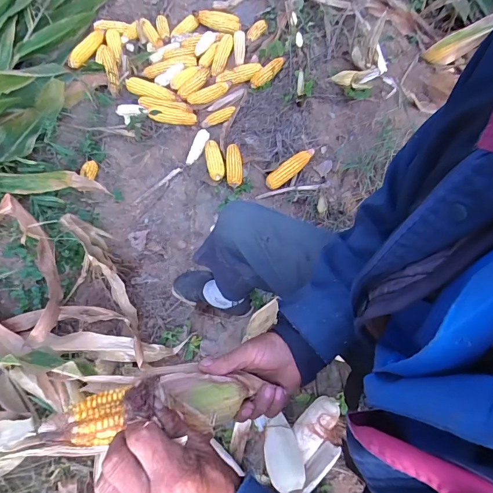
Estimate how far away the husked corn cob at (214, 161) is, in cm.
128.7
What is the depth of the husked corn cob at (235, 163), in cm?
124.5
